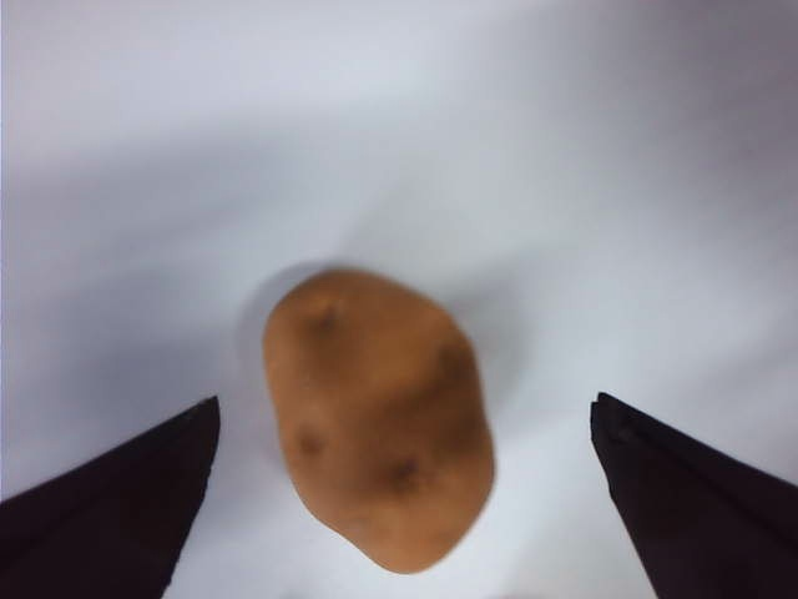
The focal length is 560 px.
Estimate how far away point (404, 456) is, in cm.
15.7
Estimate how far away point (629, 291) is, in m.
0.241
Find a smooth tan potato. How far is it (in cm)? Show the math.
Pixel: (374, 418)
Opposite edges: (349, 268), (414, 572)
Span in the image = √((414 - 349)² + (572 - 268)²) = 311 px
Real span ≈ 9.3 cm
Depth = focal length × real span / span in the image = 560 × 9.3 / 311 = 16.7 cm
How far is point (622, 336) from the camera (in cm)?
23.7
